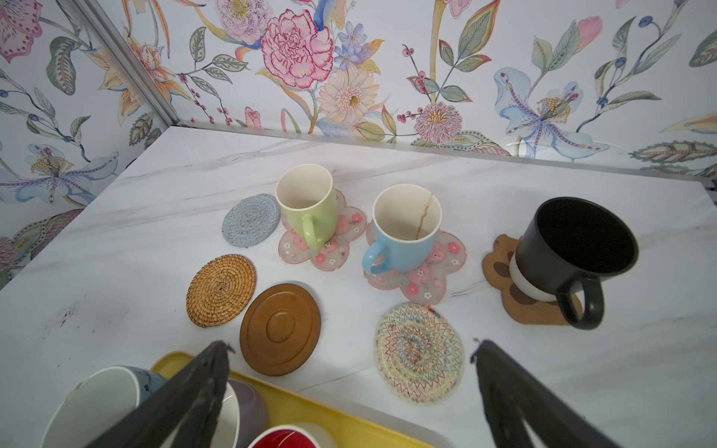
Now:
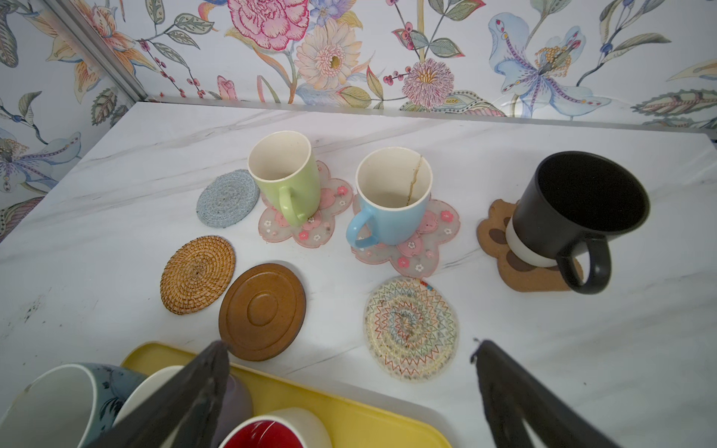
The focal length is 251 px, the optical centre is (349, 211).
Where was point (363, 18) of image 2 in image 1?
[381, 66]
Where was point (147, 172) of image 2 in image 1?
[177, 191]
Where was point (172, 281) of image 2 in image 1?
[197, 295]
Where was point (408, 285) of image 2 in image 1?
[417, 311]
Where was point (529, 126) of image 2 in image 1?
[532, 167]
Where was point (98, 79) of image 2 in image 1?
[139, 105]
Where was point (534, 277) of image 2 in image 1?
[535, 310]
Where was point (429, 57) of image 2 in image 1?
[440, 101]
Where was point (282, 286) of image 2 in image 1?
[299, 305]
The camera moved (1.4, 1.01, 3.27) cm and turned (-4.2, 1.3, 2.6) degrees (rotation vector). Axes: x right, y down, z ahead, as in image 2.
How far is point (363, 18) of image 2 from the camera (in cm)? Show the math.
Match in image 1: (381, 66)
Lens distortion: small, but non-square pixels can throw off triangulation
Depth by eye: about 41.5 cm
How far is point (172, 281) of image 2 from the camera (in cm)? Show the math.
Match in image 1: (197, 295)
Lens distortion: small
With the camera's turn undone = (197, 295) rotated by (4.2, -1.3, -2.6) degrees = (196, 283)
Disparity in x = 196 - 172 = 24 px
Pixels from centre = 196 - 349 = -153 px
Depth = (focal length * move right - pixels from centre * move ahead) / disparity = (251 * 1.4 - (-153) * 3.27) / 24 = (351.4 - (-500.31)) / 24 = 851.71 / 24 = 35.5 cm
